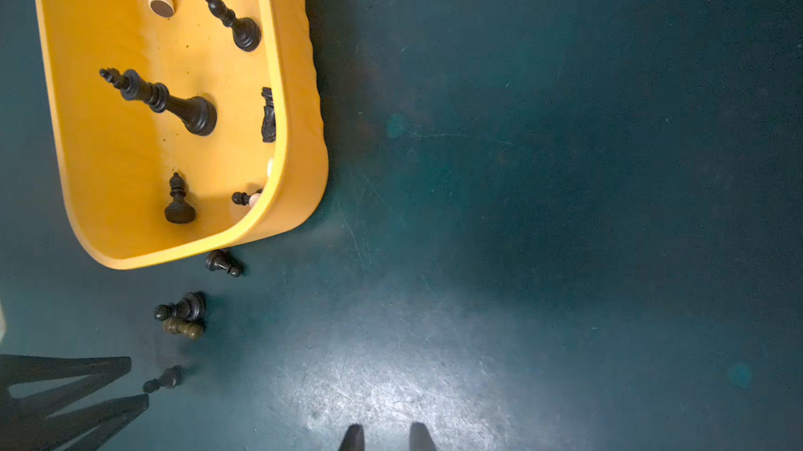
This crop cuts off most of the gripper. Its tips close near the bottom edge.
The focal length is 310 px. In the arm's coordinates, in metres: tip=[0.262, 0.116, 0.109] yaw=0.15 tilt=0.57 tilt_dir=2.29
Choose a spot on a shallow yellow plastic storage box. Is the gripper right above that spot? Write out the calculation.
Shallow yellow plastic storage box: at (124, 147)
Going straight down, the gripper lands at: (430, 358)
Gap right in the picture ≈ -0.213 m
Gap up in the picture ≈ 0.133 m
Picture right, in the arm's axes = (cos(yaw), sin(yaw)) = (cos(0.15), sin(0.15)) = (0.989, 0.149)
Picture up, in the arm's axes = (-sin(yaw), cos(yaw)) = (-0.149, 0.989)
Move = gap right × picture right + gap up × picture up = -0.213 × (0.989, 0.149) + 0.133 × (-0.149, 0.989) = (-0.230, 0.100) m
Goal = tip + move = (0.262, 0.116) + (-0.230, 0.100) = (0.032, 0.216) m
Length of the move = √((-0.230)² + 0.100²) = 0.251 m
Lined up (within 0.02 m)? 0.251 ≥ 0.02, so no
